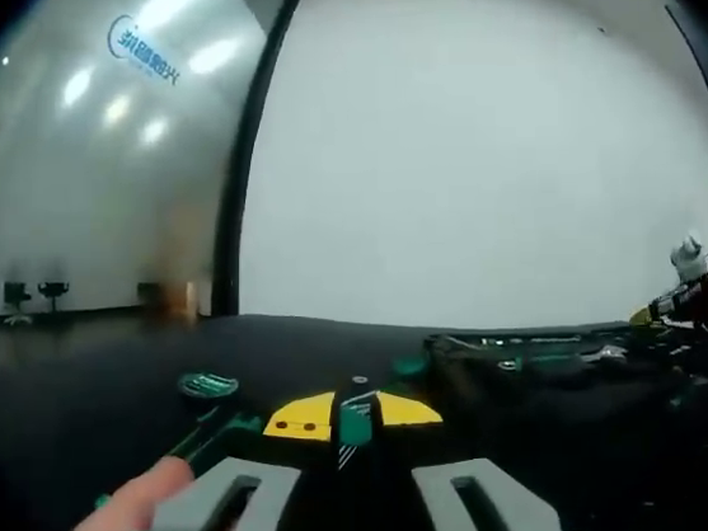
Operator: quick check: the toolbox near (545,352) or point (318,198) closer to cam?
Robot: the toolbox near (545,352)
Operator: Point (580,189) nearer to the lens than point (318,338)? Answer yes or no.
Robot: No
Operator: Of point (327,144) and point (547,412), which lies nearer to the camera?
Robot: point (547,412)
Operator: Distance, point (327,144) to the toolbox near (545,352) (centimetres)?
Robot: Just about 70.5 centimeters.
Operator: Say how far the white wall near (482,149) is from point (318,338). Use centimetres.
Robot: 64.3 centimeters or so.
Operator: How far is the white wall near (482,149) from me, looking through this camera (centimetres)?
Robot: Approximately 63.8 centimeters.
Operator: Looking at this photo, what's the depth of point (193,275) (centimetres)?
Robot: That's 59.7 centimeters.
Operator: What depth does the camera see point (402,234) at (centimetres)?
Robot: I'd say 66.1 centimeters.
